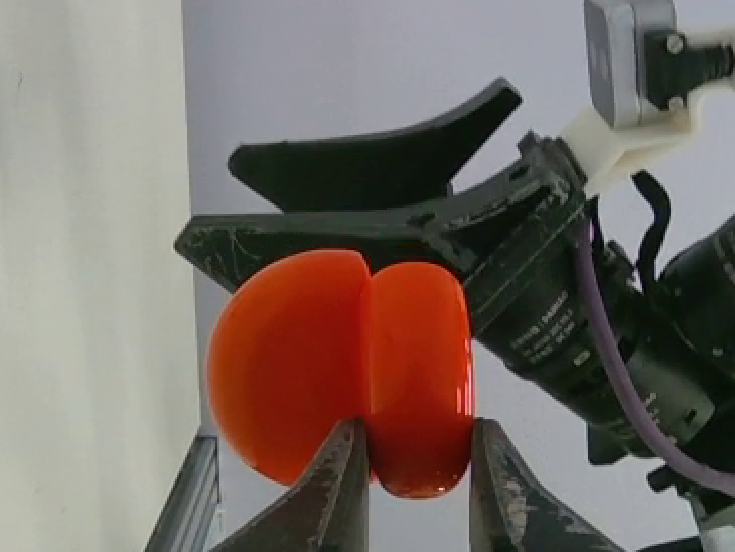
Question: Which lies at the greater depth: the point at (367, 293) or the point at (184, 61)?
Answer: The point at (184, 61).

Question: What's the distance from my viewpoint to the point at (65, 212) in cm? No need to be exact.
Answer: 41 centimeters.

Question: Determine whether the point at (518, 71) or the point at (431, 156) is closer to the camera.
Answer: The point at (431, 156).

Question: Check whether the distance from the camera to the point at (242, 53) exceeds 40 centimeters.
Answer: Yes.

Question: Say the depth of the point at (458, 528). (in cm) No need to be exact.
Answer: 83 centimeters.

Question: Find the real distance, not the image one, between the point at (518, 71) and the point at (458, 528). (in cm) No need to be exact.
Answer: 48 centimeters.

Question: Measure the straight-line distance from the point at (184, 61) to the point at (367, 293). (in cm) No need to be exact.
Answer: 67 centimeters.

